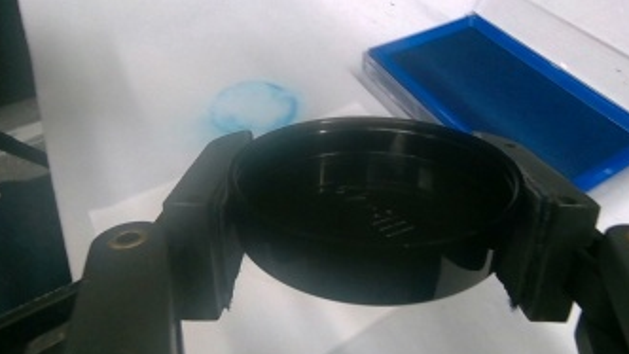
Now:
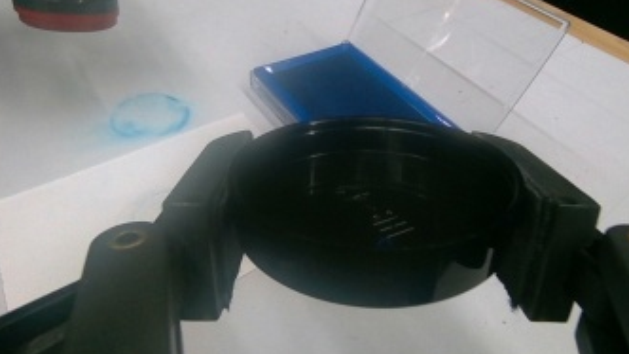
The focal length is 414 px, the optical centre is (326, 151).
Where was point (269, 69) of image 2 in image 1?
[384, 49]
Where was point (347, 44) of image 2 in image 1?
[474, 16]
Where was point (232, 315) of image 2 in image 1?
out of view
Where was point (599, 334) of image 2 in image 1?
on the gripper
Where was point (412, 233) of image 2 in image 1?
on the gripper
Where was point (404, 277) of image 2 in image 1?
on the gripper
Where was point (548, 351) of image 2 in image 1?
out of view
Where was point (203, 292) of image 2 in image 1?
on the gripper
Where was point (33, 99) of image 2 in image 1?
[128, 92]
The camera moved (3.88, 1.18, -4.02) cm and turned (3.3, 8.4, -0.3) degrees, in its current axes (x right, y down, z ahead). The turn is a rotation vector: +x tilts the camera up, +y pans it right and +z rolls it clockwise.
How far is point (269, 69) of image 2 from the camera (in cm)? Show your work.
Match in image 1: (384, 49)
Lens distortion: small
Corrected for the turn = (384, 49) rotated by (-3.3, -8.4, 0.3) degrees = (323, 75)
Shift in x = 323 - 269 = 54 px
Pixels from centre = 323 - 326 = -3 px
Depth = (focal length × move right - pixels from centre × move ahead) / shift = (414 × 3.88 - (-3) × (-4.02)) / 54 = (1606.32 - 12.06) / 54 = 1594.26 / 54 = 29.5 cm
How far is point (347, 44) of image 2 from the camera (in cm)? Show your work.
Match in image 1: (474, 16)
Lens distortion: small
Corrected for the turn = (474, 16) rotated by (-3.3, -8.4, 0.3) degrees = (407, 47)
Shift in x = 407 - 347 = 60 px
Pixels from centre = 407 - 326 = 81 px
Depth = (focal length × move right - pixels from centre × move ahead) / shift = (414 × 3.88 - 81 × (-4.02)) / 60 = (1606.32 - (-325.62)) / 60 = 1931.94 / 60 = 32.2 cm
